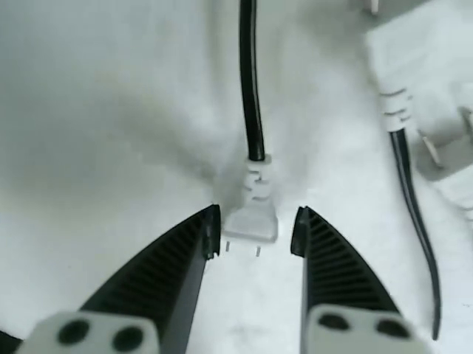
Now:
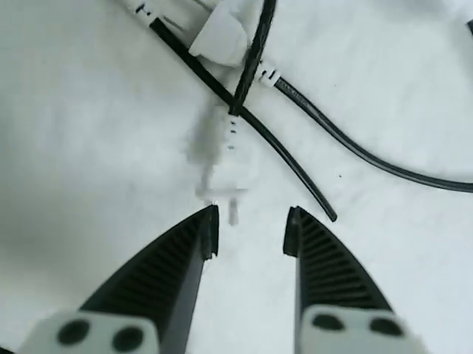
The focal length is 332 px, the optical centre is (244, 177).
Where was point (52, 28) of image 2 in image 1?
[264, 80]
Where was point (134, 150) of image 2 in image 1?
[281, 229]
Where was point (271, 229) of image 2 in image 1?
hidden
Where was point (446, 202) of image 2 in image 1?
out of view
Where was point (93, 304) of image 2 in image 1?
on the gripper
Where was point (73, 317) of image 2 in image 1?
on the gripper
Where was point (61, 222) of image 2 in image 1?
hidden
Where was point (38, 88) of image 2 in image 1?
[207, 139]
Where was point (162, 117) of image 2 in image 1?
[334, 210]
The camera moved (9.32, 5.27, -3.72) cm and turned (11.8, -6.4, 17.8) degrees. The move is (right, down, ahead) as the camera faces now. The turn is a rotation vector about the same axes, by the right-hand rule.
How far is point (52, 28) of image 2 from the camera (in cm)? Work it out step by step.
Same point in image 1: (264, 80)
Lens distortion: small
Corrected for the turn = (264, 80) rotated by (-11.8, 6.4, -17.8) degrees = (280, 142)
Disparity in x = 280 - 52 = 228 px
Pixels from centre = 280 - 244 = 36 px
Depth = (focal length × move right - pixels from centre × move ahead) / disparity = (332 × 9.32 - 36 × (-3.72)) / 228 = (3094.24 - (-133.92)) / 228 = 3228.16 / 228 = 14.2 cm
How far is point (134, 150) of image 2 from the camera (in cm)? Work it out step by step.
Same point in image 1: (281, 229)
Lens distortion: small
Corrected for the turn = (281, 229) rotated by (-11.8, 6.4, -17.8) degrees = (348, 282)
Disparity in x = 348 - 134 = 214 px
Pixels from centre = 348 - 244 = 104 px
Depth = (focal length × move right - pixels from centre × move ahead) / disparity = (332 × 9.32 - 104 × (-3.72)) / 214 = (3094.24 - (-386.88)) / 214 = 3481.12 / 214 = 16.3 cm
